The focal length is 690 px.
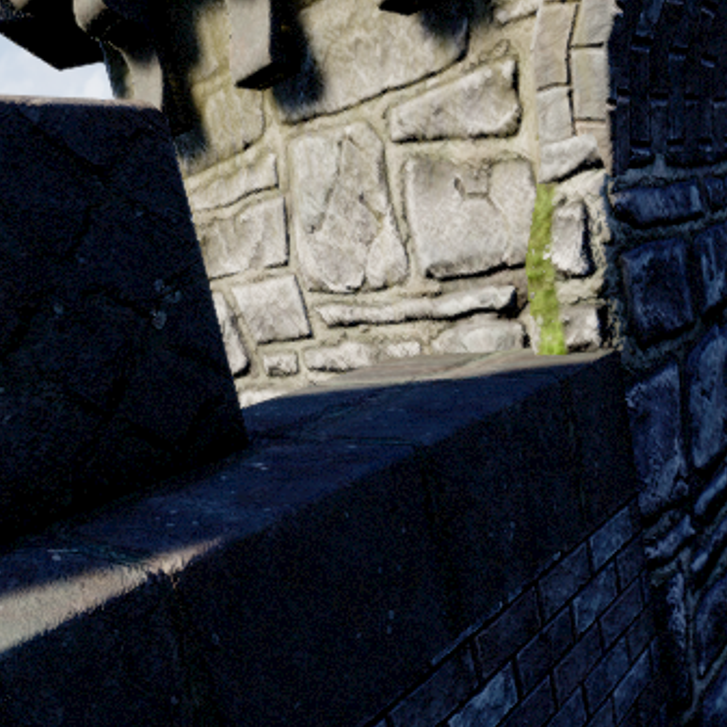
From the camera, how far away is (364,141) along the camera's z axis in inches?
128

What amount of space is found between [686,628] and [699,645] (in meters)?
0.18

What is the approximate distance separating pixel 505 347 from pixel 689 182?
1.03 m

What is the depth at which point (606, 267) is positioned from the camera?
7.89 feet

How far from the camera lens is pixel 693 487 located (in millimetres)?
2789

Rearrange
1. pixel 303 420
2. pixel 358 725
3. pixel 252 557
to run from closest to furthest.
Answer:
1. pixel 252 557
2. pixel 358 725
3. pixel 303 420

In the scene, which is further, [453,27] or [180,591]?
[453,27]

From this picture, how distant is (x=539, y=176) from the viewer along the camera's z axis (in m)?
2.56

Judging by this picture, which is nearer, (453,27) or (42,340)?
(42,340)

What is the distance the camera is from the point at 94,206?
185 cm

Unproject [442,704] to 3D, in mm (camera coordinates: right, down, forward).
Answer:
(208, 878, 1709)

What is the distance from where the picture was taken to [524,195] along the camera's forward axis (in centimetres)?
273

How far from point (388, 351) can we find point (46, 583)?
2.33 meters

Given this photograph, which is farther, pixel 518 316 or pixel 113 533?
pixel 518 316

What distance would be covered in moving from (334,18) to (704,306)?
2081 millimetres

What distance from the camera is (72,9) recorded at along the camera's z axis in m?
4.44

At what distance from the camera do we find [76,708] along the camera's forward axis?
1121mm

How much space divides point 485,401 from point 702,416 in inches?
55.7

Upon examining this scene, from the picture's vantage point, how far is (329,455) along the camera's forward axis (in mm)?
1778

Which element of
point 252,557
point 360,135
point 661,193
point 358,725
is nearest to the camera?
point 252,557

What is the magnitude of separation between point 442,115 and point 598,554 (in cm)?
186

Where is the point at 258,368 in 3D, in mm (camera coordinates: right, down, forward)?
(-612, 50, 4301)

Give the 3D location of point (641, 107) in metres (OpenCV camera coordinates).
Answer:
(1.03, -0.93, 2.51)
